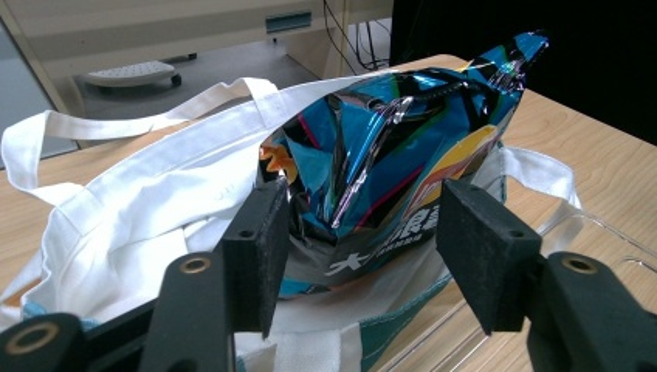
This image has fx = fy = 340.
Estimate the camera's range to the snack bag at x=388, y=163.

12.3cm

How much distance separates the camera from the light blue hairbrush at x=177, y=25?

I don't see a light blue hairbrush.

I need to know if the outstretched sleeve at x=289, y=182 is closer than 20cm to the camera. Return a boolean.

I don't see any outstretched sleeve in this image.

